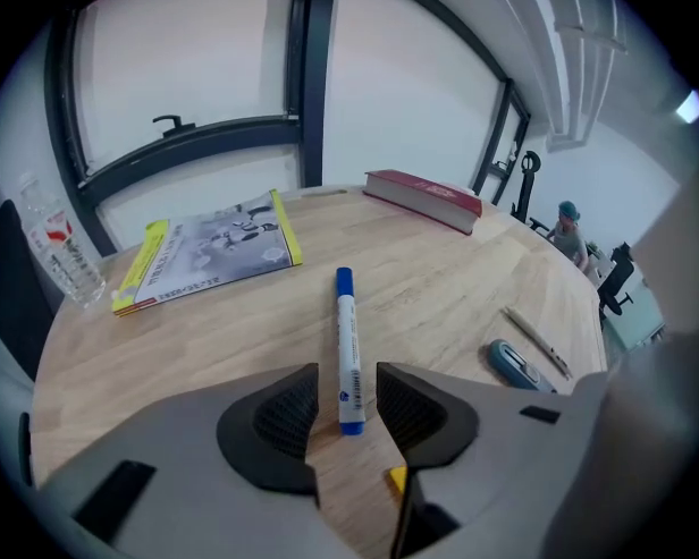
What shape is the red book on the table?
It is a thick rectangular block.

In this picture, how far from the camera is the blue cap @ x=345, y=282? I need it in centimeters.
16.6

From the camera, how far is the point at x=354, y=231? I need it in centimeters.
27.0

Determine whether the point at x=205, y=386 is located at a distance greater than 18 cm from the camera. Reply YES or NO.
NO

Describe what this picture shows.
A two-fingered gripper is over a light wooden table that holds a marker, books, a pen, a plastic bottle and a few other small items, with a person in the background.

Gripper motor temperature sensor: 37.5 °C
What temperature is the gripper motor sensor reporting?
37.5 °C

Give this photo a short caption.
Gripper over a cluttered wooden table

